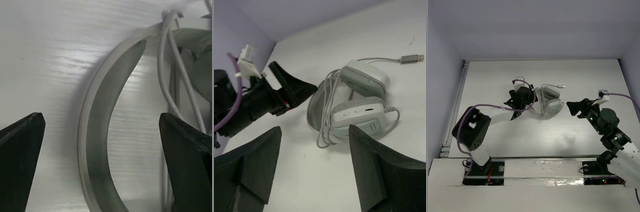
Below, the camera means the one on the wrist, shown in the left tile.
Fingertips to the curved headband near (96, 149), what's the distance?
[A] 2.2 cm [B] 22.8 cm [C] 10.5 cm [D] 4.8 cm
[D] 4.8 cm
